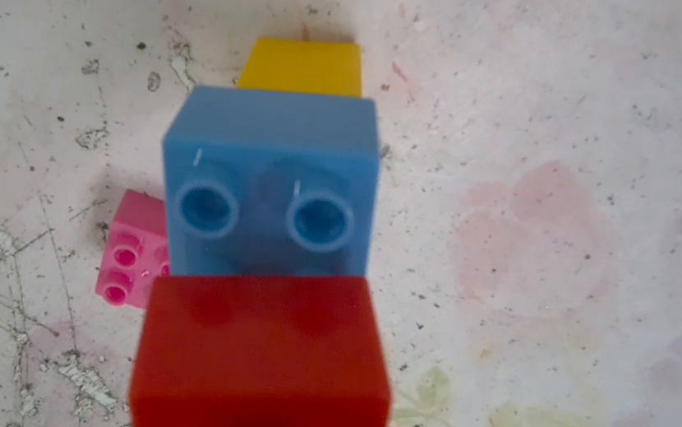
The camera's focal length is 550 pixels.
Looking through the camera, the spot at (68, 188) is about 18.6 cm away.
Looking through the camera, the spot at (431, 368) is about 24.4 cm away.
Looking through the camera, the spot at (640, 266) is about 22.1 cm away.
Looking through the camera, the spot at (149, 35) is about 16.1 cm away.
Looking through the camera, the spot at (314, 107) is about 9.0 cm away.
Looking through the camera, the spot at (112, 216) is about 19.4 cm away.
